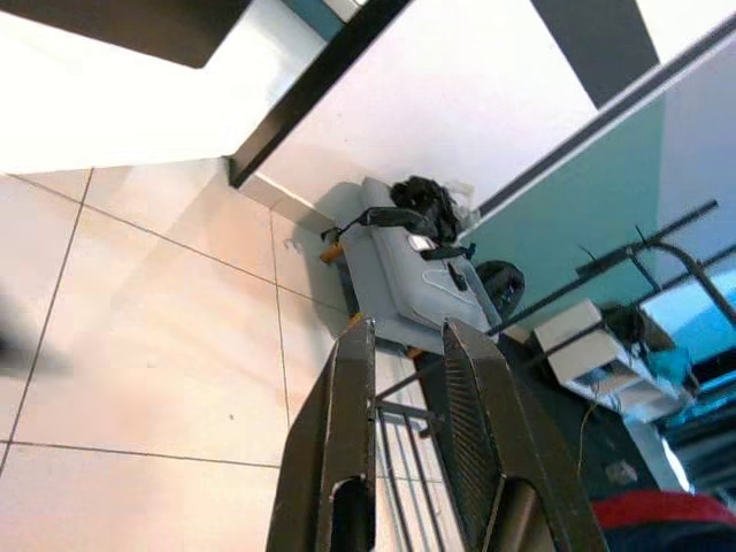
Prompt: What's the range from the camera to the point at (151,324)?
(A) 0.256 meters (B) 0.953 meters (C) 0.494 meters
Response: B

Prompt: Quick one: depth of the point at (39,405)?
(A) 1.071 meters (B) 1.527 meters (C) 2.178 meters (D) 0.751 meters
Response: D

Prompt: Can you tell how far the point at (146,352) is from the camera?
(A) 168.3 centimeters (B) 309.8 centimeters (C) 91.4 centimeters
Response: C

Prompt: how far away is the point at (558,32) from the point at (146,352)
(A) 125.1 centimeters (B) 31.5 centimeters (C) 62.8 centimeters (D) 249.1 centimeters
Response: A

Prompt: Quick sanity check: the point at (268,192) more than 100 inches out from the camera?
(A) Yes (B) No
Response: B

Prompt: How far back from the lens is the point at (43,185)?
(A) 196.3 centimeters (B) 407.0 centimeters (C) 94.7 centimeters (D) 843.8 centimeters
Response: C

